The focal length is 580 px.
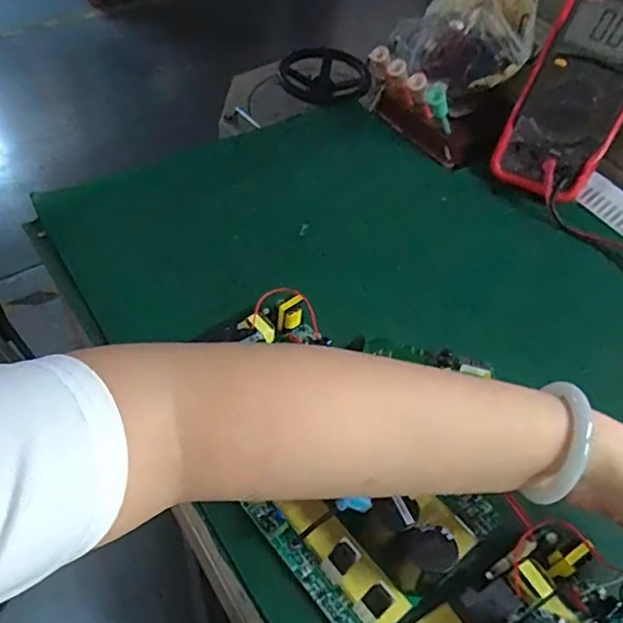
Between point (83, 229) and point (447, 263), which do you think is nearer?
point (83, 229)

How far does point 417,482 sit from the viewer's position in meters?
0.296

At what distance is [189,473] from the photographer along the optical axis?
0.262 m

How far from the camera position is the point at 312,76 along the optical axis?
108.2 cm

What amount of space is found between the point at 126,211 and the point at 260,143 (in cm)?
16.7

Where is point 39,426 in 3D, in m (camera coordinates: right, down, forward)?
(-0.101, 0.043, 0.210)

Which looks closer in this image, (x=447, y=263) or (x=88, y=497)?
(x=88, y=497)

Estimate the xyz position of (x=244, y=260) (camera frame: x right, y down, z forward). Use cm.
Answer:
(-7.1, -5.3, 61.2)

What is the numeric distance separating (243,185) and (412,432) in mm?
409

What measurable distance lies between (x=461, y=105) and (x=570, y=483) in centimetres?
48.7

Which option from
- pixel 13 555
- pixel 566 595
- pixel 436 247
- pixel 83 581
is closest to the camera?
pixel 13 555

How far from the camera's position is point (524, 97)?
23.65 inches

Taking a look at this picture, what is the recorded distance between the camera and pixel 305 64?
41.63 inches

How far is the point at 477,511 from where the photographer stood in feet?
1.347

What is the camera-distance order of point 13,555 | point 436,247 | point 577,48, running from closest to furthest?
point 13,555, point 577,48, point 436,247

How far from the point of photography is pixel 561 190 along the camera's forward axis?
60.1 cm

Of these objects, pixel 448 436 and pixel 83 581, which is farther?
pixel 83 581

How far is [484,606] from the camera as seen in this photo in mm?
356

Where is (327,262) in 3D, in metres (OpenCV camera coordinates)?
(0.017, -0.052, 0.628)

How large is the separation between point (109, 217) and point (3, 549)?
43.4 centimetres

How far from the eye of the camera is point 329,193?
24.07 inches

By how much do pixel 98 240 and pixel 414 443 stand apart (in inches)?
16.66

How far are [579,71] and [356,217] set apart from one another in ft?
0.810
